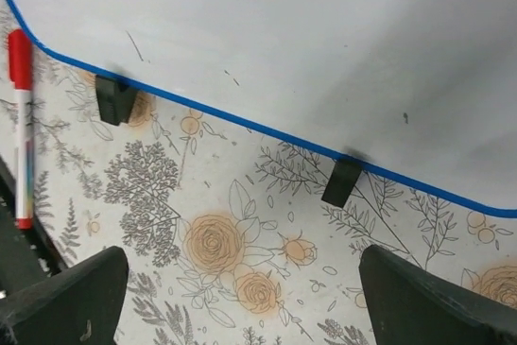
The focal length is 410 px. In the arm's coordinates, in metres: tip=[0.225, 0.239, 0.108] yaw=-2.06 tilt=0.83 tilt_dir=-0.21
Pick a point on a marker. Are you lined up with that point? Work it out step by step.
Marker: pixel (23, 132)
Spot straight below the gripper: (295, 219)
Gap right in the image ≈ -0.196 m
Gap up in the image ≈ 0.058 m
Image right, in the arm's axes = (cos(yaw), sin(yaw)) = (cos(-2.06), sin(-2.06)) = (-0.470, -0.883)
Image up, in the arm's axes = (-sin(yaw), cos(yaw)) = (0.883, -0.470)
Move = gap right * image right + gap up * image up = -0.196 * (-0.470, -0.883) + 0.058 * (0.883, -0.470) = (0.143, 0.146) m
Target = tip + move = (0.225, 0.239) + (0.143, 0.146) = (0.368, 0.385) m
Distance to move = sqrt(0.143^2 + 0.146^2) = 0.204 m
Lined up (within 0.02 m)? 0.204 >= 0.02, so no
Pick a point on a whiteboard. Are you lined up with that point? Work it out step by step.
Whiteboard: pixel (370, 58)
Spot straight below the gripper: (295, 219)
Gap right in the image ≈ 0.042 m
Gap up in the image ≈ 0.074 m
Image right, in the arm's axes = (cos(yaw), sin(yaw)) = (cos(-2.06), sin(-2.06)) = (-0.470, -0.883)
Image up, in the arm's axes = (-sin(yaw), cos(yaw)) = (0.883, -0.470)
Move = gap right * image right + gap up * image up = 0.042 * (-0.470, -0.883) + 0.074 * (0.883, -0.470) = (0.046, -0.072) m
Target = tip + move = (0.225, 0.239) + (0.046, -0.072) = (0.271, 0.167) m
Distance to move = sqrt(0.046^2 + (-0.072)^2) = 0.085 m
Lined up (within 0.02 m)? 0.085 >= 0.02, so no
